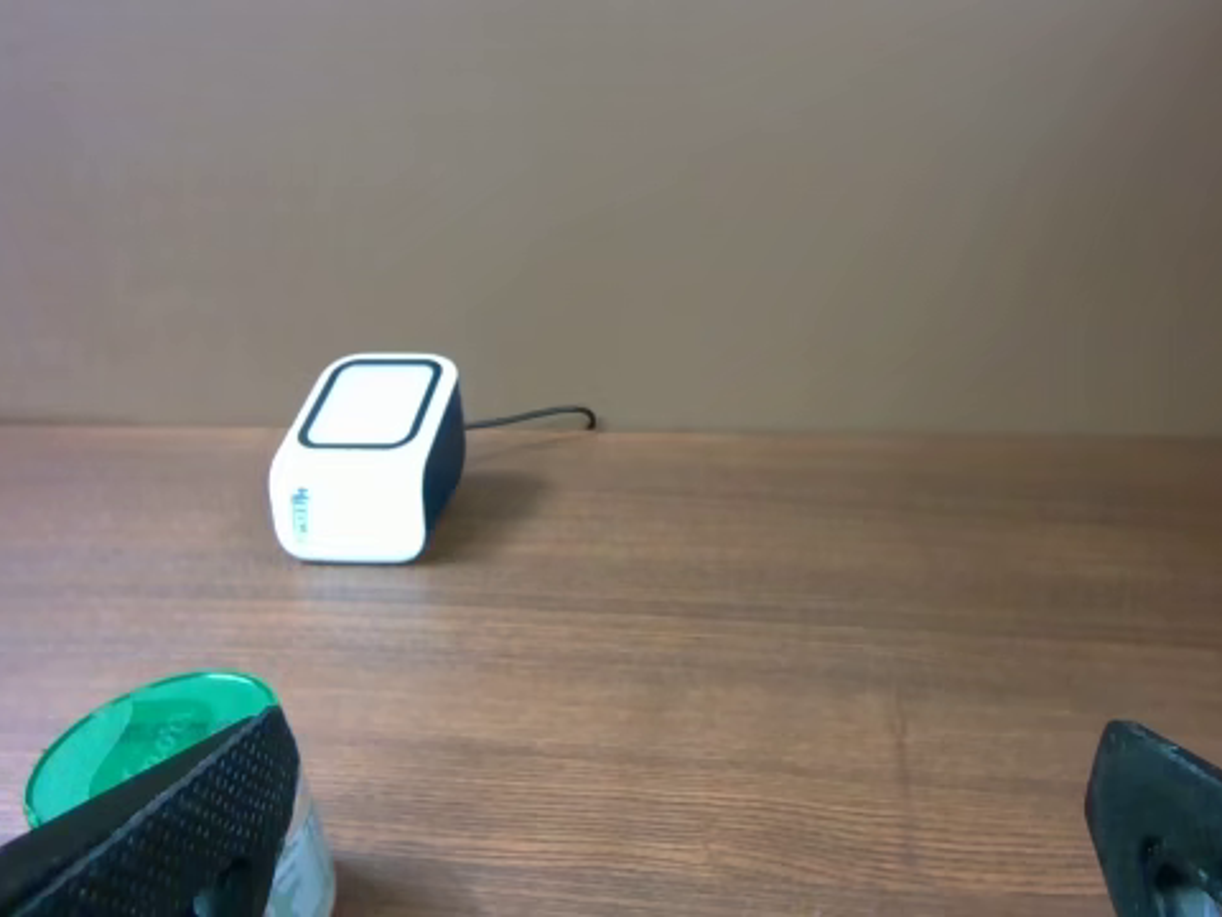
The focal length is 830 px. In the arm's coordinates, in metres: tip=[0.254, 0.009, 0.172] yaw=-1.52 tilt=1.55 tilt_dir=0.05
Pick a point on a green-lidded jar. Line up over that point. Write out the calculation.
Green-lidded jar: at (187, 704)
Where the gripper would land: below the image
Gap right in the image ~ -0.158 m
Gap up in the image ~ 0.123 m
Image right, in the arm's axes = (cos(yaw), sin(yaw)) = (cos(-1.52), sin(-1.52)) = (0.051, -0.999)
Image up, in the arm's axes = (-sin(yaw), cos(yaw)) = (0.999, 0.051)
Move = gap right * image right + gap up * image up = -0.158 * (0.051, -0.999) + 0.123 * (0.999, 0.051) = (0.115, 0.164) m
Goal = tip + move = (0.254, 0.009) + (0.115, 0.164) = (0.369, 0.173) m
Distance to move = sqrt(0.115**2 + 0.164**2) = 0.200 m
Lined up already (within 0.02 m)? 0.200 >= 0.02, so no
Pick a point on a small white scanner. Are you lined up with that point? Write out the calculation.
Small white scanner: at (370, 457)
Where the gripper would land: below the image
Gap right in the image ~ -0.186 m
Gap up in the image ~ 0.349 m
Image right, in the arm's axes = (cos(yaw), sin(yaw)) = (cos(-1.52), sin(-1.52)) = (0.051, -0.999)
Image up, in the arm's axes = (-sin(yaw), cos(yaw)) = (0.999, 0.051)
Move = gap right * image right + gap up * image up = -0.186 * (0.051, -0.999) + 0.349 * (0.999, 0.051) = (0.339, 0.204) m
Goal = tip + move = (0.254, 0.009) + (0.339, 0.204) = (0.593, 0.213) m
Distance to move = sqrt(0.339**2 + 0.204**2) = 0.396 m
Lined up (within 0.02 m)? 0.396 >= 0.02, so no
